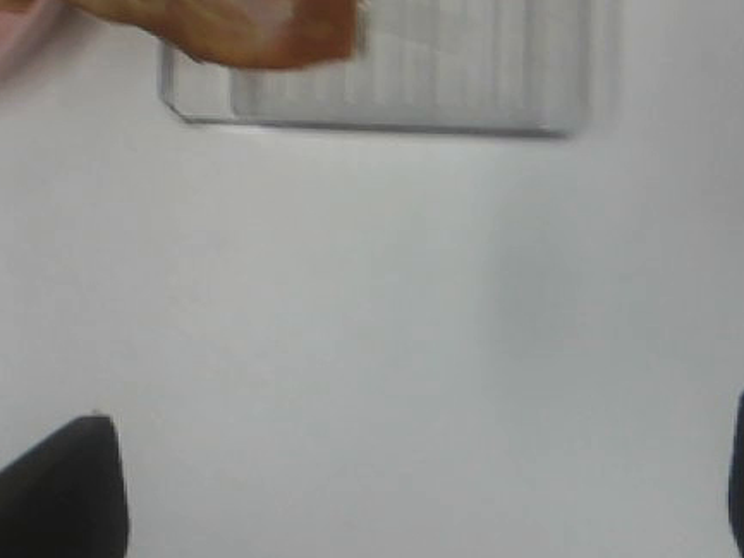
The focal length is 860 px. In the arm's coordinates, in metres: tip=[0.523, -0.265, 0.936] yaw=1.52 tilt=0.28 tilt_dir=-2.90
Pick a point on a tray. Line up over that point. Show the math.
Tray: at (475, 35)
Going straight down, the gripper lands at: (443, 274)
Offset right in the image ≈ 0.010 m
Offset up in the image ≈ 0.087 m
Image right, in the arm's axes = (cos(yaw), sin(yaw)) = (cos(1.52), sin(1.52)) = (0.051, 0.999)
Image up, in the arm's axes = (-sin(yaw), cos(yaw)) = (-0.999, 0.051)
Move = offset right × image right + offset up × image up = 0.010 × (0.051, 0.999) + 0.087 × (-0.999, 0.051) = (-0.086, 0.014) m
Goal = tip + move = (0.523, -0.265) + (-0.086, 0.014) = (0.437, -0.251) m
Length of the move = √((-0.086)² + 0.014²) = 0.087 m
Already lined up (within 0.02 m)? 0.087 ≥ 0.02, so no
